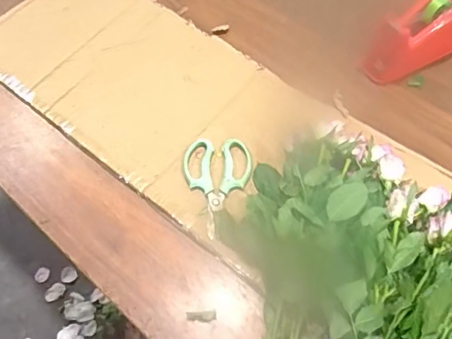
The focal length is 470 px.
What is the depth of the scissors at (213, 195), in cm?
70.1
